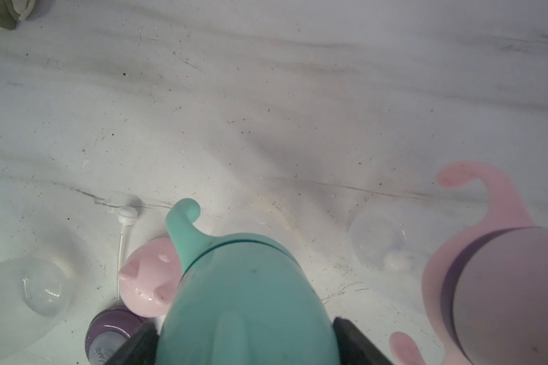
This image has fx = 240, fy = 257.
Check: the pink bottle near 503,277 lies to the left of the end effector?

No.

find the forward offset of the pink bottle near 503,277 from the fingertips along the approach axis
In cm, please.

0.8 cm.

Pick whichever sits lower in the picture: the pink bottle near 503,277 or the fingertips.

The fingertips.

